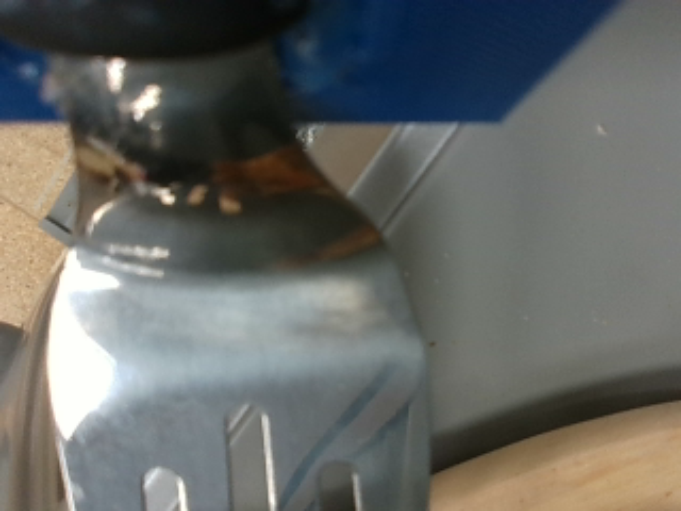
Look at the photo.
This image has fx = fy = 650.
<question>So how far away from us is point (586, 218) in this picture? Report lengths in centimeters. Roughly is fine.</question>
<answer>13 centimeters</answer>
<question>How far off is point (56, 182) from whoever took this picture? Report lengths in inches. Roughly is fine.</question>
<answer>14 inches</answer>
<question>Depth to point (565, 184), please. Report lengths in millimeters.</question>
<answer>124 millimeters</answer>
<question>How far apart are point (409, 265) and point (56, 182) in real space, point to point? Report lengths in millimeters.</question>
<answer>279 millimeters</answer>
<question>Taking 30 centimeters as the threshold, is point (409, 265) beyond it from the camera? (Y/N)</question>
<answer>N</answer>
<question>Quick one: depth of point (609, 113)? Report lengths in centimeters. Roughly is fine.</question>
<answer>12 centimeters</answer>
